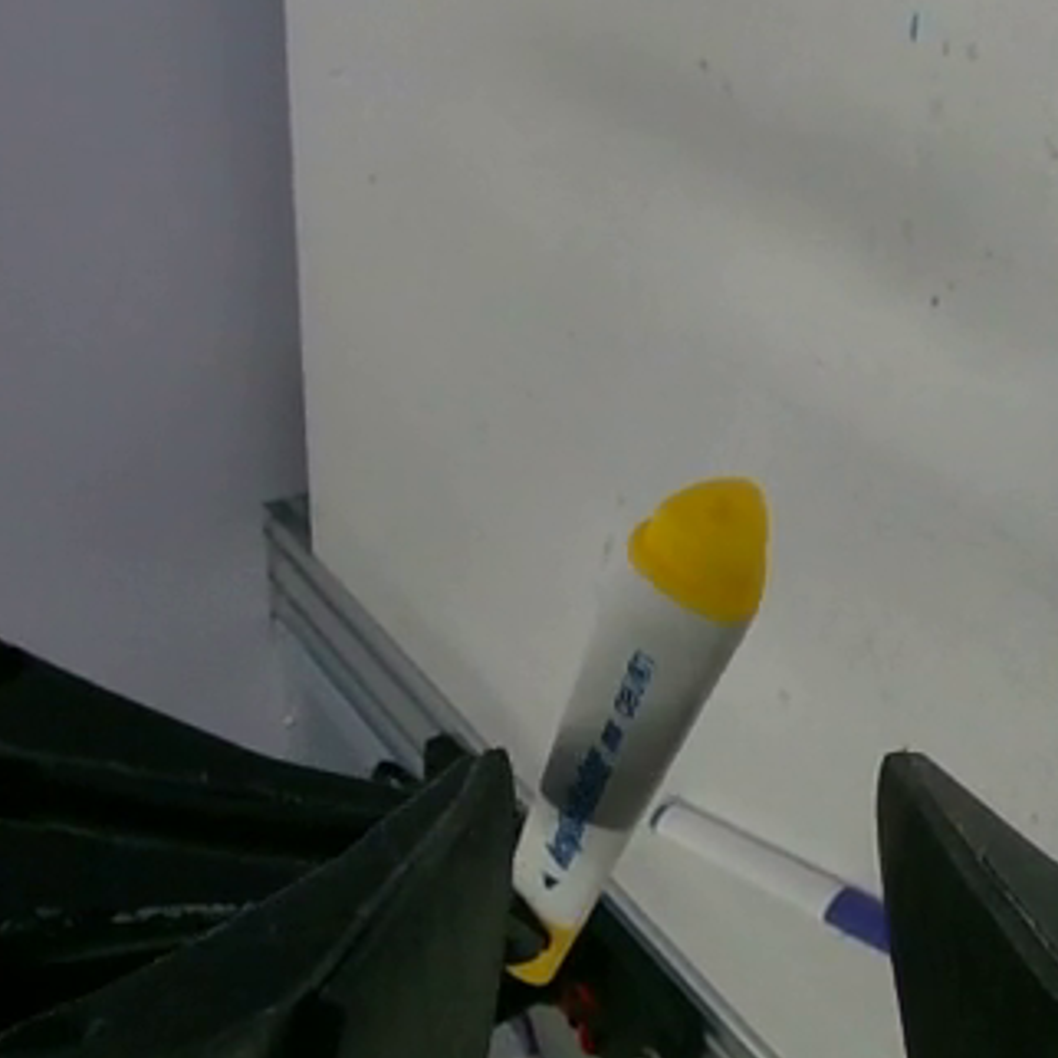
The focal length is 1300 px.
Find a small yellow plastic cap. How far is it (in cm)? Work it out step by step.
Location: (698, 547)
Edge pixels: (629, 550), (767, 550)
Size in pixels = 767 − 629 = 138 px
Physical size ≈ 1.2 cm
Distance = focal length × physical size / size in pixels = 1300 × 1.2 / 138 = 11.3 cm
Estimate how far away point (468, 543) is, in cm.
55.8
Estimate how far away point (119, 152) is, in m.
0.581
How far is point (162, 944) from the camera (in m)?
0.171
